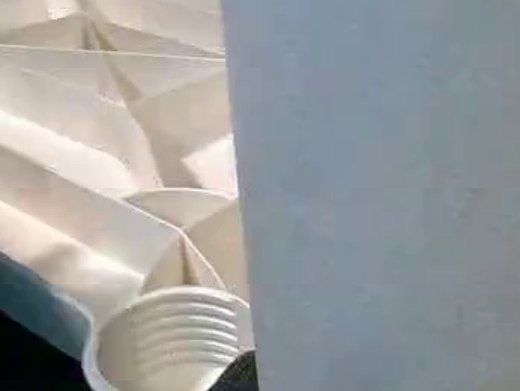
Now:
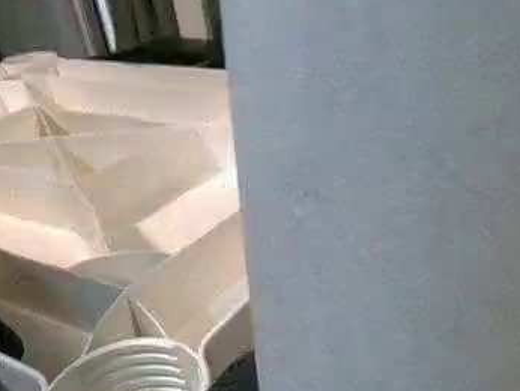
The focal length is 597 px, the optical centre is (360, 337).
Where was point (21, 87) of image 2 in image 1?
out of view
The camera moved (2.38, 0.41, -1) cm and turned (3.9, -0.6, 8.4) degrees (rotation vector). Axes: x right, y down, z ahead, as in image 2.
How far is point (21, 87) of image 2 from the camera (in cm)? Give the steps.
Same point in image 1: out of view, so can't triangulate
Estimated depth ≈ 47.5 cm
